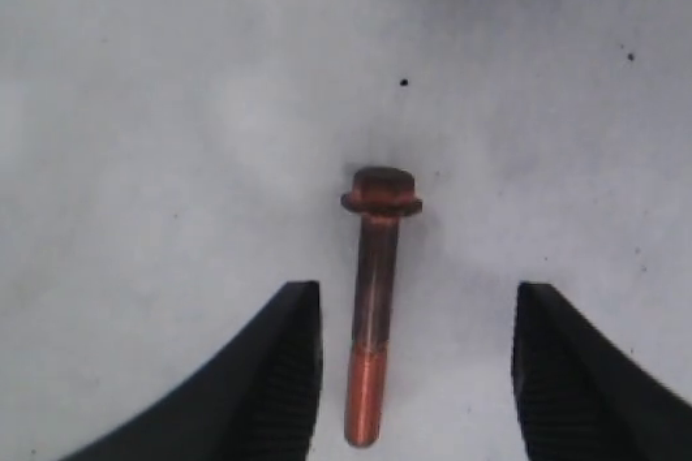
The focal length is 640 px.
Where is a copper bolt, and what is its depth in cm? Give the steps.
Position in the image: (375, 302)
Edge pixels: (381, 167), (384, 395)
Size in the image = √((384 - 381)² + (395 - 167)²) = 228 px
Physical size ≈ 6.3 cm
Distance from the camera = focal length × physical size / size in the image = 640 × 6.3 / 228 = 17.7 cm
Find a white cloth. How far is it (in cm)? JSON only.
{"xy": [647, 1], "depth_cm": 16.9}
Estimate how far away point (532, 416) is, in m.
0.104
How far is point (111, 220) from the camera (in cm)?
17.9
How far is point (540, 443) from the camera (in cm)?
10.1
